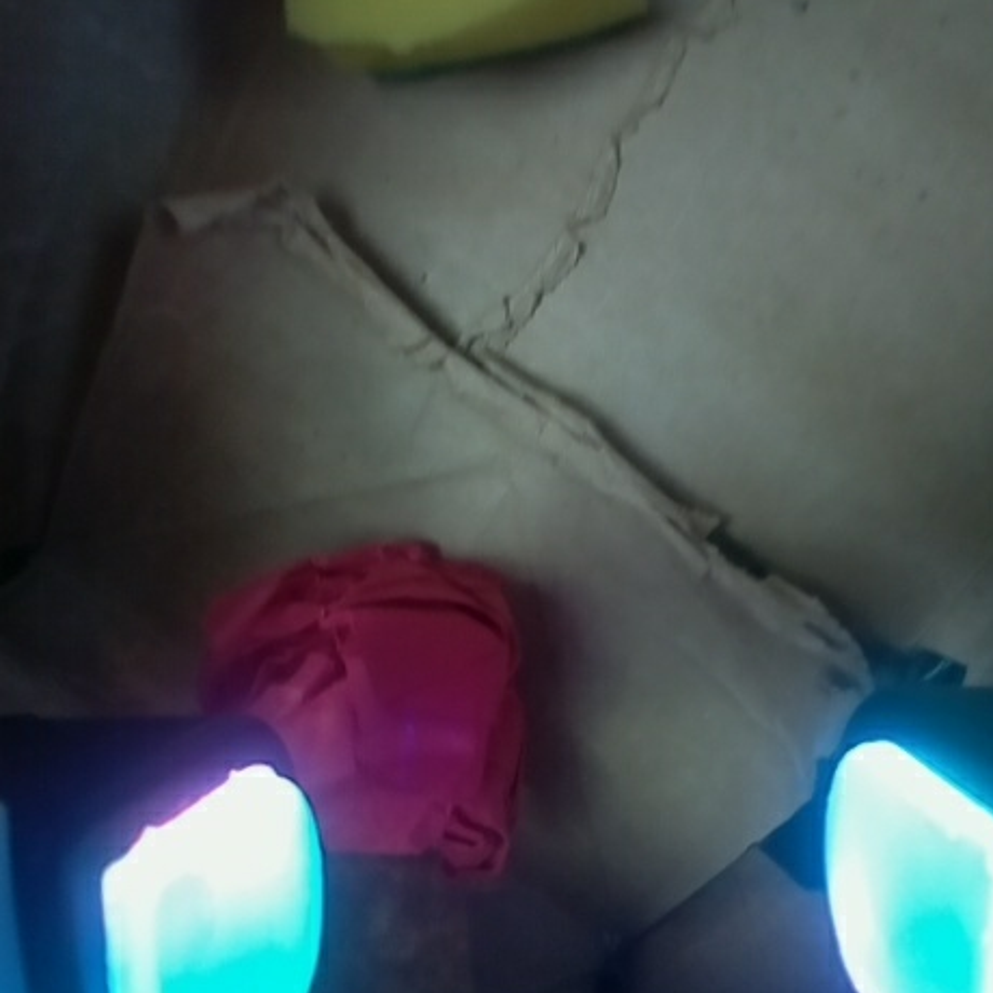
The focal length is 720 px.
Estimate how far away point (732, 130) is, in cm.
11.9
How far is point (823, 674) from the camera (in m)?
0.12
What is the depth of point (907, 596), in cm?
13.0
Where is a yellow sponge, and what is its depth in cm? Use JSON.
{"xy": [376, 24], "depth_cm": 10.0}
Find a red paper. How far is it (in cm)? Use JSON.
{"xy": [376, 653], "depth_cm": 11.0}
